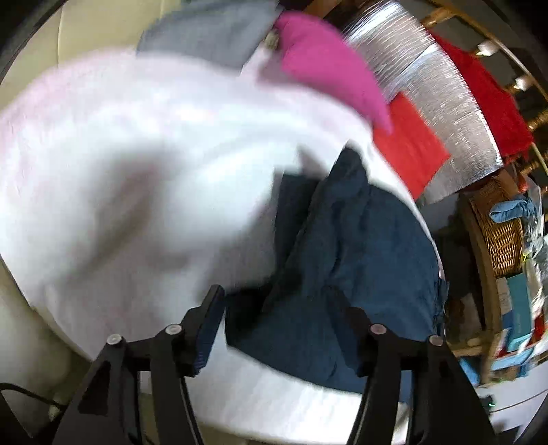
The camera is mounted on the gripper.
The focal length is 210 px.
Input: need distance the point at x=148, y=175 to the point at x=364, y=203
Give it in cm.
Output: approx. 26.0 centimeters
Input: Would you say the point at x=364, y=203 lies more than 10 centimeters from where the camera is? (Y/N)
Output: Y
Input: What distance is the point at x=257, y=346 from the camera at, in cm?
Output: approx. 13.9 centimeters
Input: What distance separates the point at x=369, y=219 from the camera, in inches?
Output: approx. 9.9 inches
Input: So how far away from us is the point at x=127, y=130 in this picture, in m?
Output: approx. 0.173 meters
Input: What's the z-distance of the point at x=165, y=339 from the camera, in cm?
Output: approx. 6.4 centimeters
